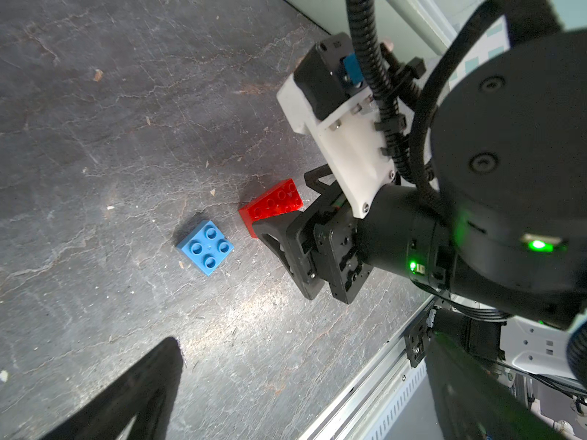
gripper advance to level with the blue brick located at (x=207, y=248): 10.7 centimetres
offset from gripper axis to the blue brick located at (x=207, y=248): Left: 7.7 centimetres; down: 2.7 centimetres
